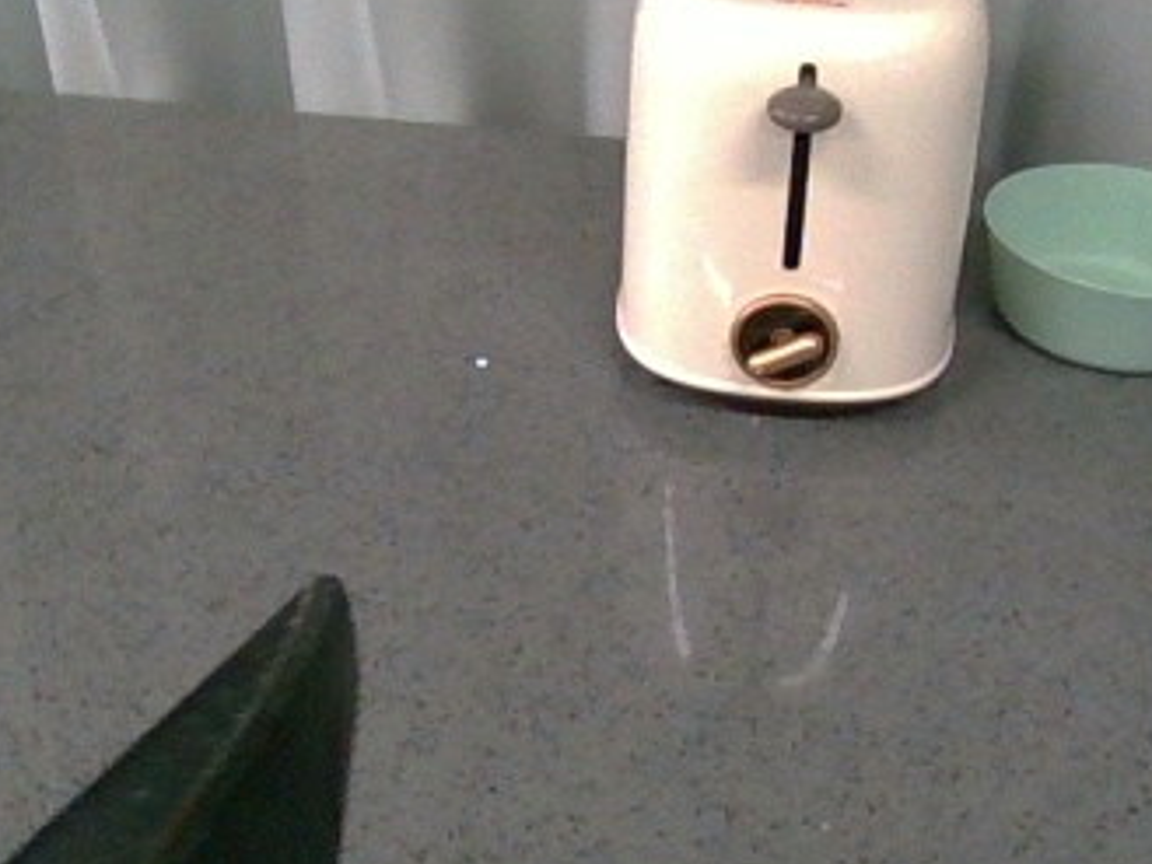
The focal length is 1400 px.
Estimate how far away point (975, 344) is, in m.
0.601
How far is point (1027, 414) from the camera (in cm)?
55.4
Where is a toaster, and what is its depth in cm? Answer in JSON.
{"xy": [807, 103], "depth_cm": 44.6}
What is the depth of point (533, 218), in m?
0.702
